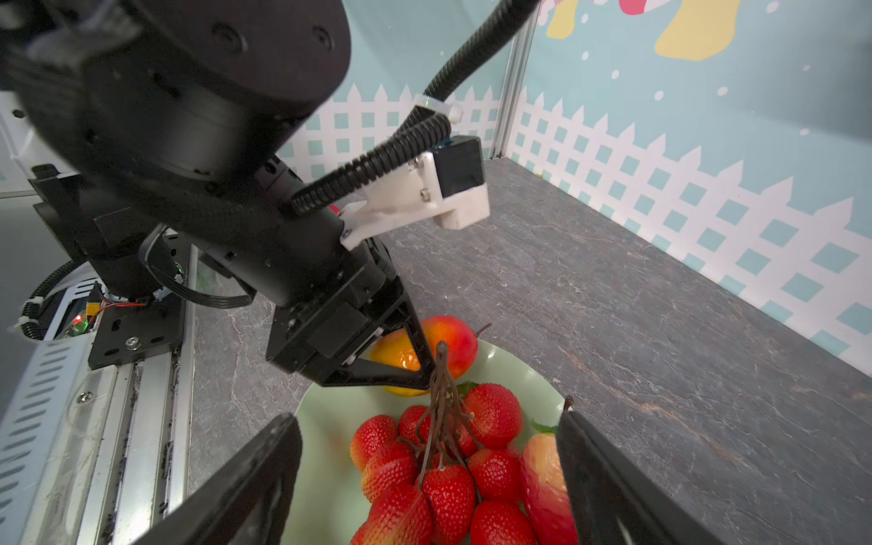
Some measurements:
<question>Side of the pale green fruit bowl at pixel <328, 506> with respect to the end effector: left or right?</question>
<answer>left</answer>
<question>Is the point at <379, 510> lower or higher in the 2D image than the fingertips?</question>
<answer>lower</answer>
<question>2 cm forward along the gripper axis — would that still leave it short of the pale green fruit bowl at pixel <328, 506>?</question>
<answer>yes</answer>
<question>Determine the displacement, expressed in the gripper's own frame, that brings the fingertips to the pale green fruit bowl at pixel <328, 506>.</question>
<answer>left by 7.0 cm, then down by 15.7 cm, then forward by 6.0 cm</answer>
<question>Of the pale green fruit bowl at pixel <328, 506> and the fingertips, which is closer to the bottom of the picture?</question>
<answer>the pale green fruit bowl at pixel <328, 506></answer>
